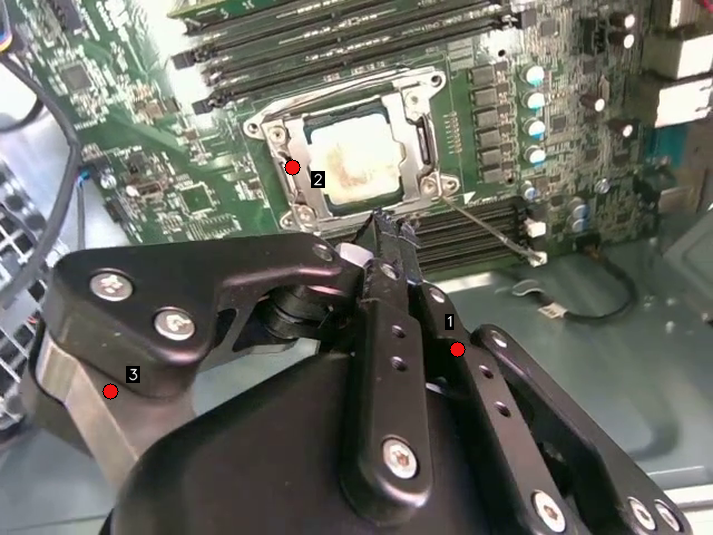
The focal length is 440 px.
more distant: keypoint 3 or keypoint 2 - Keypoint 2
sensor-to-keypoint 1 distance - 10 centimeters
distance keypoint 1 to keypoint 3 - 7 centimeters
